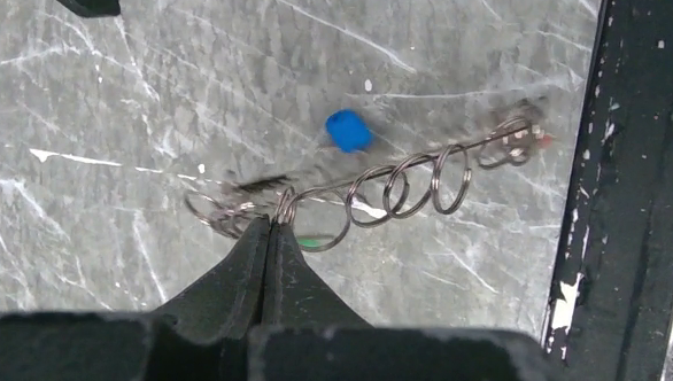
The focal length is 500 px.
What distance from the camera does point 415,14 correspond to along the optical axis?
334 millimetres

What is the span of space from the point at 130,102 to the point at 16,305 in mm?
224

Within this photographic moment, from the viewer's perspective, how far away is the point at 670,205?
304 millimetres

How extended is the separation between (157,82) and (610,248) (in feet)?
1.113

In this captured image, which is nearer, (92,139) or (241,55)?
(241,55)

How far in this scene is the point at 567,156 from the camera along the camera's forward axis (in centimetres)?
31.8

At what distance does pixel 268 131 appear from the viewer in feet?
1.196

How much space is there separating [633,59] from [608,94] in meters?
0.024

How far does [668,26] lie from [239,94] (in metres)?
0.275

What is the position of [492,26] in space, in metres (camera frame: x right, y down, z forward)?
(0.099, -0.105, 0.323)

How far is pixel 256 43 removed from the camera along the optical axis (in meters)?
0.362

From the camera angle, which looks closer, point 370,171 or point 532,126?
point 532,126

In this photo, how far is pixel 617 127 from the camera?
0.309 m

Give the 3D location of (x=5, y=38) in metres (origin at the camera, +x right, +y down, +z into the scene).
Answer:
(-0.303, -0.139, 0.421)

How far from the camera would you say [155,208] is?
1.288 ft

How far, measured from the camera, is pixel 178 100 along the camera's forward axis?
15.01 inches

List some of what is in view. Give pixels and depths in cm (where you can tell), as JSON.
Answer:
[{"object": "keyring", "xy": [394, 188]}, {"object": "blue key", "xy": [347, 129], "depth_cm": 34.3}]

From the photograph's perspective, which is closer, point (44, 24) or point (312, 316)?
point (312, 316)
